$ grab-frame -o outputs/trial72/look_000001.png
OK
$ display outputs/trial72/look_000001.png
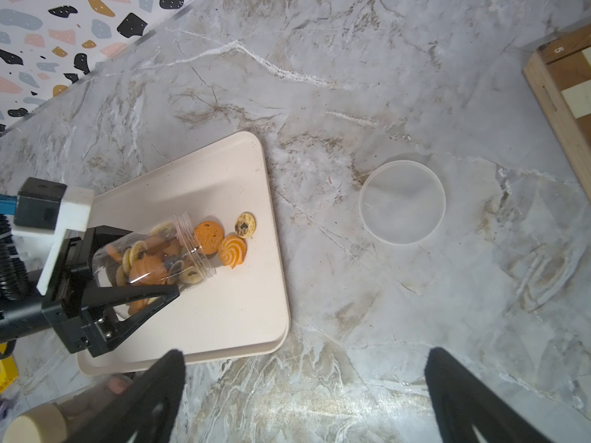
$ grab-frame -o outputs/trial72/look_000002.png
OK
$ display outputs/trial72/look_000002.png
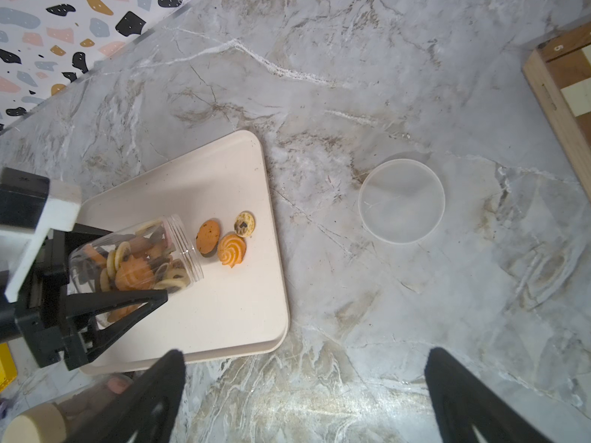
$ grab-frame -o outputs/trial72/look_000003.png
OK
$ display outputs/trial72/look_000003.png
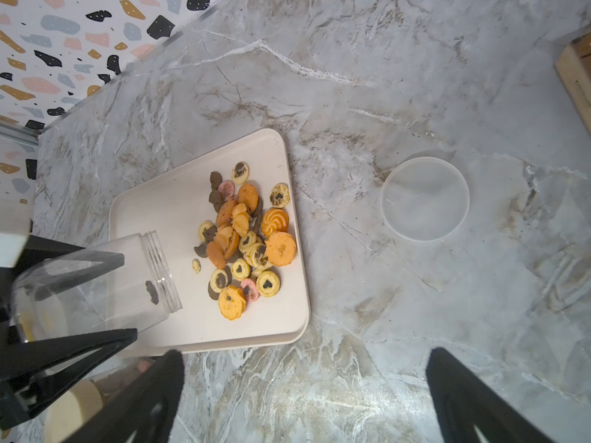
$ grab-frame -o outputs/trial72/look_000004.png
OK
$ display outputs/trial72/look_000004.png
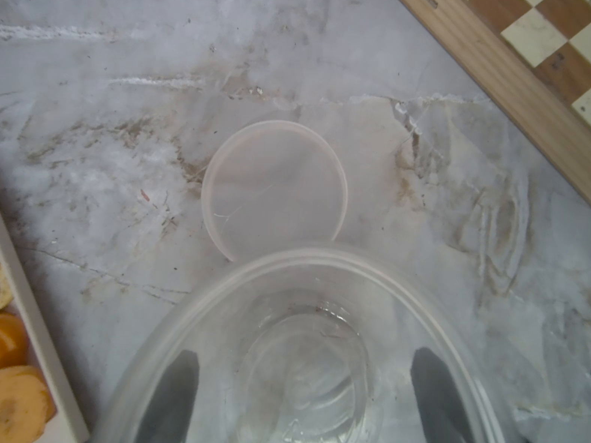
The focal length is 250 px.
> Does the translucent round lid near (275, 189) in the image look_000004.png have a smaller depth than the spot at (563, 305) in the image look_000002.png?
yes
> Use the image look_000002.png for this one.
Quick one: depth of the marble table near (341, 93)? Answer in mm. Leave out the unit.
310
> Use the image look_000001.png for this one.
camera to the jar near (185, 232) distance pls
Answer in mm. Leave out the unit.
287
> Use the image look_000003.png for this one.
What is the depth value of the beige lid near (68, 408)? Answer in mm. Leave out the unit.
306
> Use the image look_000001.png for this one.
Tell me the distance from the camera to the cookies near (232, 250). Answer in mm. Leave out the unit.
324
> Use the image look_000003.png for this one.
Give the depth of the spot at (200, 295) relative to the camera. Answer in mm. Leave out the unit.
385
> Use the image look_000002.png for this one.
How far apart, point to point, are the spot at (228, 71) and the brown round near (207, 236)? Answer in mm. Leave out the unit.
236
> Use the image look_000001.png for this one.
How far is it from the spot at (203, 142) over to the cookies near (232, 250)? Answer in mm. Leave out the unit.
172
